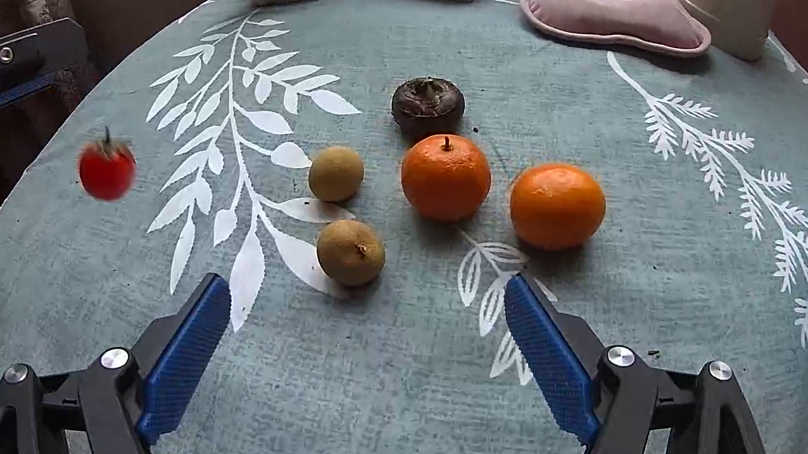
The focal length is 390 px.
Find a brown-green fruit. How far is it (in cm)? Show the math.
Location: (349, 249)
Opposite edges: (331, 223), (368, 281)
Apparent span = sqrt((368 - 331)^2 + (281 - 223)^2) = 69 px
Real span: about 2.7 cm
Distance = focal length * real span / apparent span = 390 * 2.7 / 69 = 15.3 cm
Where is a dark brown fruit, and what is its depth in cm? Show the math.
Location: (426, 106)
Opposite edges: (393, 114), (463, 99)
Apparent span = sqrt((463 - 393)^2 + (114 - 99)^2) = 72 px
Real span: about 4.0 cm
Distance = focal length * real span / apparent span = 390 * 4.0 / 72 = 21.7 cm
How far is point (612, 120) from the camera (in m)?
0.197
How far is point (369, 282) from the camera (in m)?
0.161
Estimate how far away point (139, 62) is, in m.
0.354
